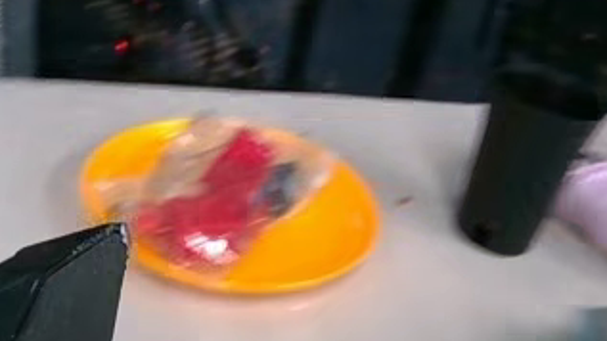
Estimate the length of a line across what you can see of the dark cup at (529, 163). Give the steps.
Physical size ≈ 5.6 cm
Opposite edges: (481, 135), (561, 181)
Apparent size = √((561 - 481)² + (181 - 135)²) = 92 px
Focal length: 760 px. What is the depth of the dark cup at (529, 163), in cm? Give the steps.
Distance from the camera = focal length × physical size / apparent size = 760 × 5.6 / 92 = 46.3 cm
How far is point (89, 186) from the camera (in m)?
0.43
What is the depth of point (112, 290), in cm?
9.8
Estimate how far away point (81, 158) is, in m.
0.49
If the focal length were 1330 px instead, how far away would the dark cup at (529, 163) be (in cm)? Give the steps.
Distance from the camera = focal length × physical size / apparent size = 1330 × 5.6 / 92 = 81.0 cm
